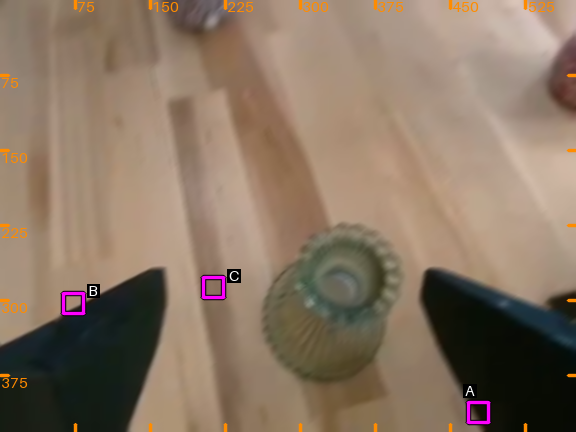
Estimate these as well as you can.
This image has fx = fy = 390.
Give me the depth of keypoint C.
Estimated at 22.0 cm.
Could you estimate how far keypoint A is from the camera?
It's 8.7 cm away.
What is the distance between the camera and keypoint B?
21.3 cm from the camera.
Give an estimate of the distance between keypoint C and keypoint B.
That's roughly 8.0 cm.
